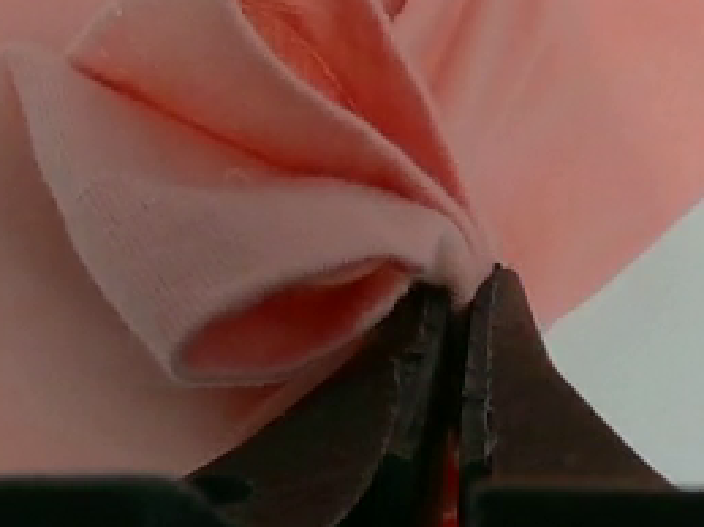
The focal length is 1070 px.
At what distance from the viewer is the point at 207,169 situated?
0.15 meters

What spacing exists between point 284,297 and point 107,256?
0.02 m

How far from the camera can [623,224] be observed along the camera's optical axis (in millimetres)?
295

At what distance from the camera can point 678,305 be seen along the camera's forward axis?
32.1 centimetres

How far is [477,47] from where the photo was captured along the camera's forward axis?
0.25 metres

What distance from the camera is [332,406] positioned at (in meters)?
0.10

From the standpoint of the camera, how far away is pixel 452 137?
252 mm

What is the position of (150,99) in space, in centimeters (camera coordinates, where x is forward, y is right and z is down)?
(15.3, -2.8, -2.3)

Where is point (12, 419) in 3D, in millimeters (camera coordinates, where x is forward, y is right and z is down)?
(202, -59, 27)

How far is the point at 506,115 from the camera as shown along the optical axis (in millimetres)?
262

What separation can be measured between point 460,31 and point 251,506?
7.37 inches

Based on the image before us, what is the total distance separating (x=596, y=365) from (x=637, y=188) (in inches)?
2.15

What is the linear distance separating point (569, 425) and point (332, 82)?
0.08 m

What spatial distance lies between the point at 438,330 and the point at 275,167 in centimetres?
4.3

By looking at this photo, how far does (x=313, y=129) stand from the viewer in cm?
14.6

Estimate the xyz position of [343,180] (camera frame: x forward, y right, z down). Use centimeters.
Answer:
(14.7, -0.1, -1.1)

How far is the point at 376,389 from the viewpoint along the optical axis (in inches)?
3.94
